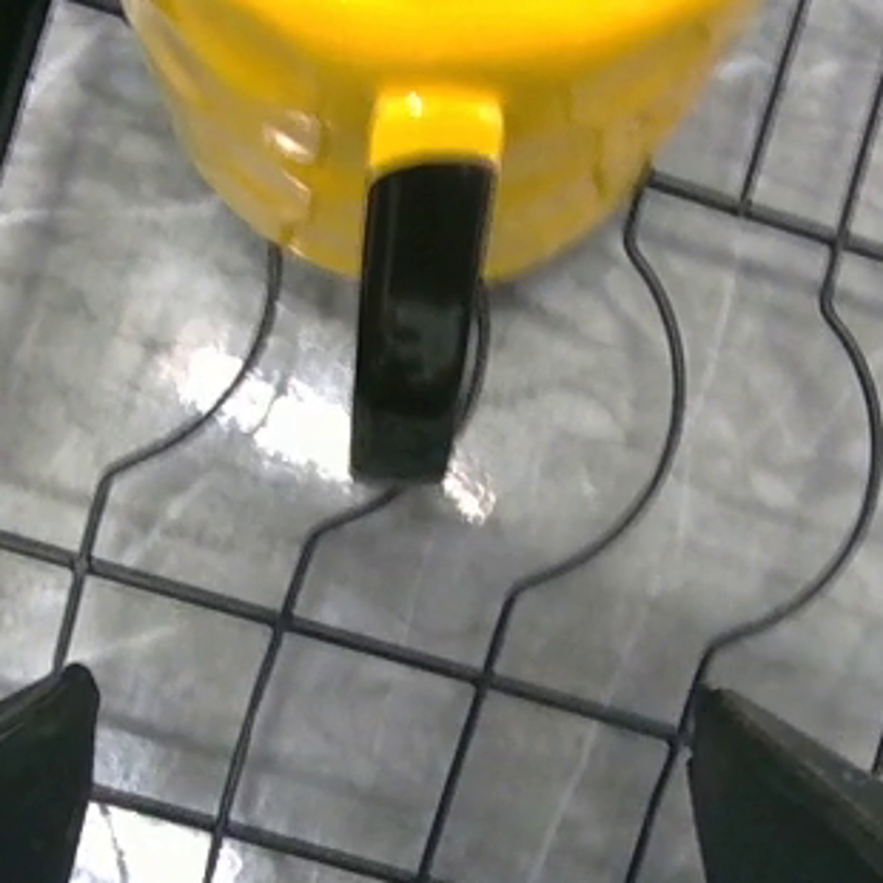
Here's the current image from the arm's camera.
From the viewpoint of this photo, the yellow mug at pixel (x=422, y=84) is 0.11 m away.
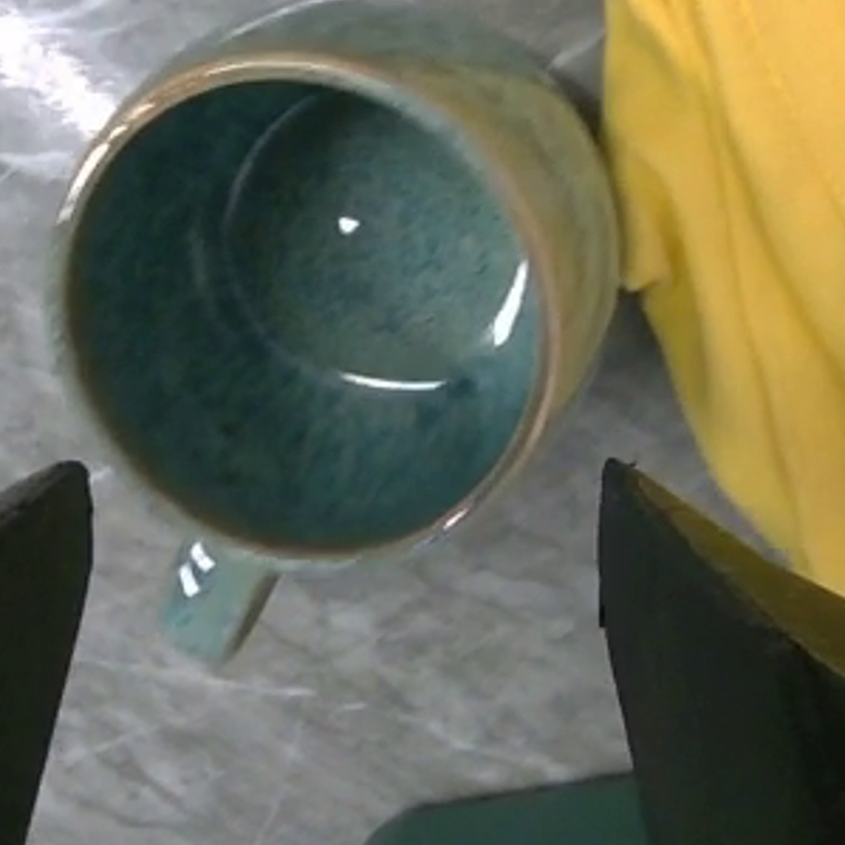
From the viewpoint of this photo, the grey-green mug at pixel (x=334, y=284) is 0.27 m away.
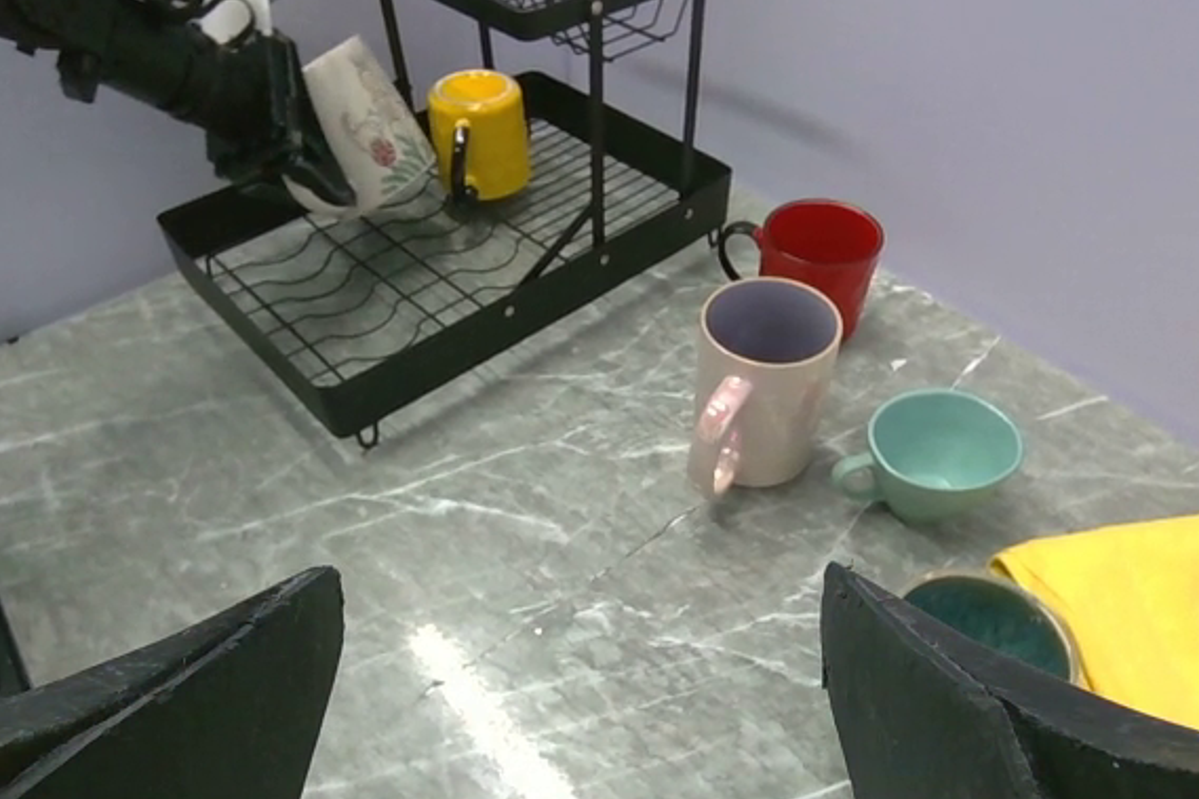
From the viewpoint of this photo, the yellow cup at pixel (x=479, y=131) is 0.72 m away.
